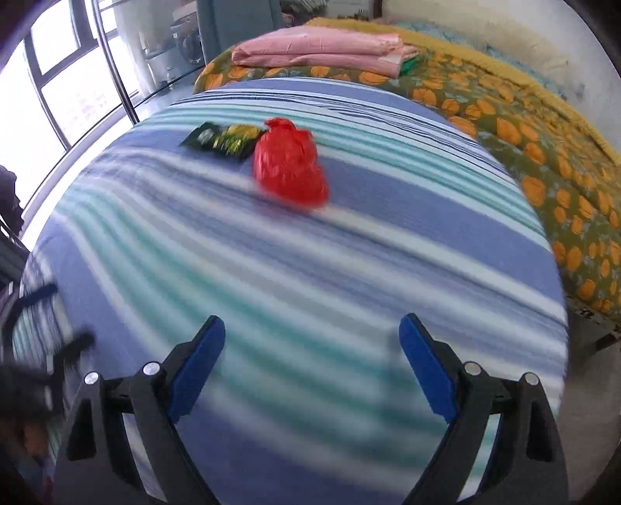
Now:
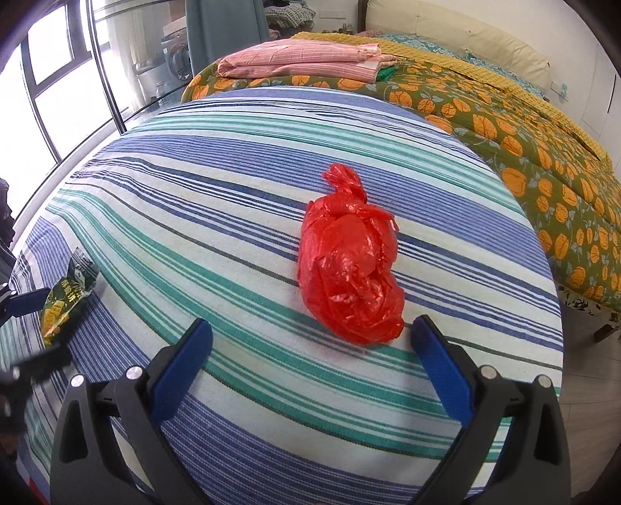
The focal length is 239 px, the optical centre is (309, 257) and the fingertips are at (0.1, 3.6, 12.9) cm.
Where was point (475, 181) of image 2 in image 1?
[496, 195]
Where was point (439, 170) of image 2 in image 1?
[461, 183]
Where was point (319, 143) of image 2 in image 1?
[342, 148]
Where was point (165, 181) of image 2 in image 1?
[182, 186]
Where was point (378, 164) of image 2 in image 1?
[403, 177]
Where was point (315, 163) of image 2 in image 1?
[339, 174]
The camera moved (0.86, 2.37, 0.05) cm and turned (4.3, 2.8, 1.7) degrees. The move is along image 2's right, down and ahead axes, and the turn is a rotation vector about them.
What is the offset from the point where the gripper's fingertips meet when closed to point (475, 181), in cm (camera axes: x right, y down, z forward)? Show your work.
In image 1: (496, 195)
Lens distortion: noticeable, but triangulation still works here
Corrected for the turn = (496, 195) rotated by (-4.3, -2.8, -1.7) degrees = (473, 211)
Shift in y = 211 - 181 = 30 px
Pixels from centre = 211 - 257 = -46 px
Depth = (focal length · move down - pixels from centre · move ahead) / shift = (239 · 2.37 - (-46) · 0.05) / 30 = (566.43 - (-2.3)) / 30 = 568.73 / 30 = 19.0 cm
Right of the camera ≈ 16.8 cm
Down from the camera ≈ -7.7 cm
From the fingertips = (right, down, depth) - fingertips = (16.8, -7.7, 19.0) - (0.1, 3.6, 12.9) = (16.7, -11.3, 6.1) cm
Is that point where the fingertips would close? no
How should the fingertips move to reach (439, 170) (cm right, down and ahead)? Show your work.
In image 1: (461, 183)
Lens distortion: noticeable, but triangulation still works here
Corrected for the turn = (461, 183) rotated by (-4.3, -2.8, -1.7) degrees = (440, 200)
Shift in y = 200 - 170 = 30 px
Pixels from centre = 200 - 257 = -57 px
Depth = (focal length · move down - pixels from centre · move ahead) / shift = (239 · 2.37 - (-57) · 0.05) / 30 = (566.43 - (-2.85)) / 30 = 569.28 / 30 = 19.0 cm
Right of the camera ≈ 12.2 cm
Down from the camera ≈ -8.2 cm
From the fingertips = (right, down, depth) - fingertips = (12.2, -8.2, 19.0) - (0.1, 3.6, 12.9) = (12.1, -11.8, 6.1) cm
Is that point where the fingertips would close? no
